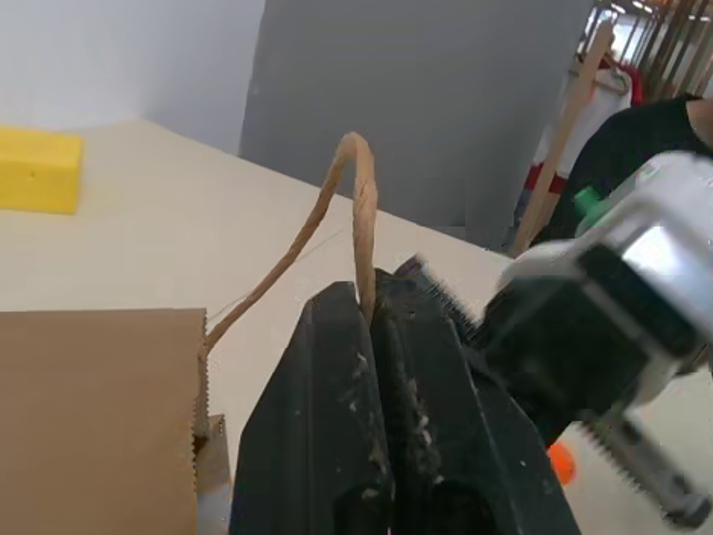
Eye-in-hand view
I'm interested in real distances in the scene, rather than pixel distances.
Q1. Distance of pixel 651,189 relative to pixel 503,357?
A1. Estimated: 2.2 inches.

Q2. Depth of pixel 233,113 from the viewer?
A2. Close to 39.4 inches.

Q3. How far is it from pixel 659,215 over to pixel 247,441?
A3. Just about 4.7 inches.

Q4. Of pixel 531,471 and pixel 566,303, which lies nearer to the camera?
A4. The nearer one is pixel 531,471.

